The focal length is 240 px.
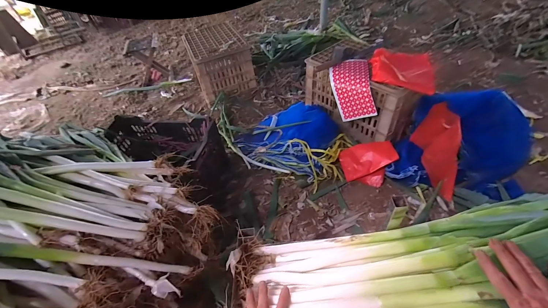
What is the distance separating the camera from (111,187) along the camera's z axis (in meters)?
0.707

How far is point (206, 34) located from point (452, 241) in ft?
5.309

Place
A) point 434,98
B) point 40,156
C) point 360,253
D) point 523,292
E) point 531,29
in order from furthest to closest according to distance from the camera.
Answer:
point 531,29 > point 434,98 > point 40,156 > point 360,253 > point 523,292

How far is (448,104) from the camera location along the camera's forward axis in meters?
1.013

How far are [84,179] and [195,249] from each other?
37.4cm

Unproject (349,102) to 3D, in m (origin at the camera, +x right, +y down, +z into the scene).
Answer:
(0.324, -0.221, 1.040)

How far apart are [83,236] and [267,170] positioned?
68.9 centimetres

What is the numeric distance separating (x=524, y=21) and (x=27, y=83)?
3745 mm

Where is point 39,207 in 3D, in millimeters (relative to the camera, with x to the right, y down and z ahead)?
(-559, 128, 580)

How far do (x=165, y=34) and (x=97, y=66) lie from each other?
26.41 inches

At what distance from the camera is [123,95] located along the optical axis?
1.700m

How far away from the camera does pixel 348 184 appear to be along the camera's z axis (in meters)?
1.000

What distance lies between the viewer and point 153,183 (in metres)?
0.750

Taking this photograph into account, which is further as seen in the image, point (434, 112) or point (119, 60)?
point (119, 60)

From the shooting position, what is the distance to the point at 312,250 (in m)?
0.573

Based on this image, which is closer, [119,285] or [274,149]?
[119,285]

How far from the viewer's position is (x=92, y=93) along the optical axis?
1792 mm

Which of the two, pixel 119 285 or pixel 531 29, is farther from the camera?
pixel 531 29

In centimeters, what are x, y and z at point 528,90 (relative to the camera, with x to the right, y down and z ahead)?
(140.5, -34.8, 134.5)

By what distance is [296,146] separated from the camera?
1.041m

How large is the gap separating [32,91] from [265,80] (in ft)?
6.072

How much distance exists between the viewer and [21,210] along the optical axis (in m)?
0.565

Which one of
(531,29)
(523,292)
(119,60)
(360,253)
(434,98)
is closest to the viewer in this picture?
(523,292)
